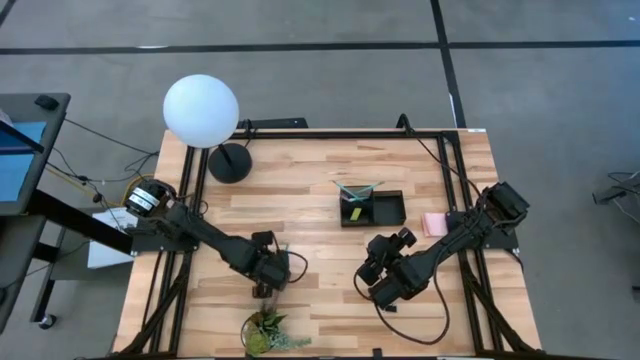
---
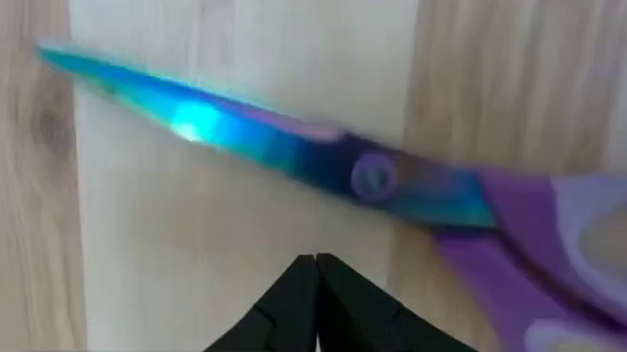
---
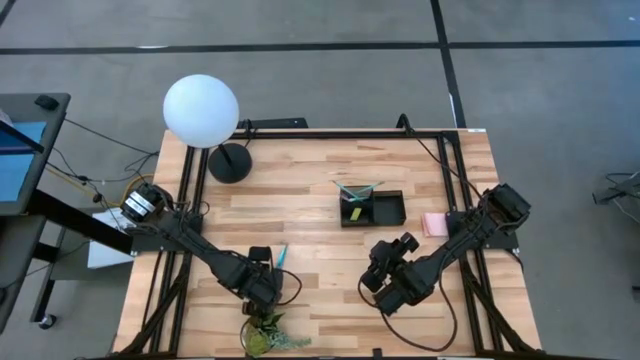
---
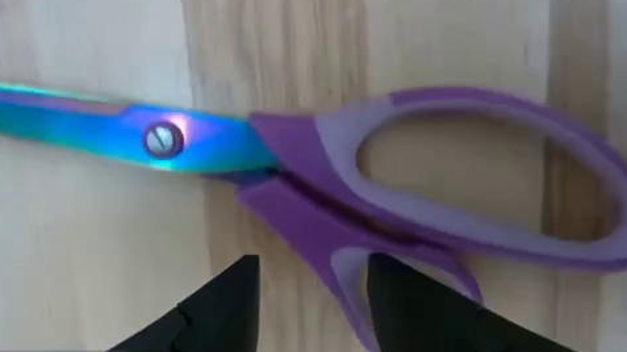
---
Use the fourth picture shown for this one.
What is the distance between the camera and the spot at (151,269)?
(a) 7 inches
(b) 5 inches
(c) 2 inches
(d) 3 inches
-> b
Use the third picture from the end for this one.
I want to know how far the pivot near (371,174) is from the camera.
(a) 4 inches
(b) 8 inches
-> a
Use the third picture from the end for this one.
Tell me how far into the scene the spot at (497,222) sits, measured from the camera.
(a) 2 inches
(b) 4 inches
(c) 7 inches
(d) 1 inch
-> b
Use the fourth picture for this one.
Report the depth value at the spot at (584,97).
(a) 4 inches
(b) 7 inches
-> a
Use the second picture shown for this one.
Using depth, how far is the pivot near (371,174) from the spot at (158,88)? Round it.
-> 2 inches
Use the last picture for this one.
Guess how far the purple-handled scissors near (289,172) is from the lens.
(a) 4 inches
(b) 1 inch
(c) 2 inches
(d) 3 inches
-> a
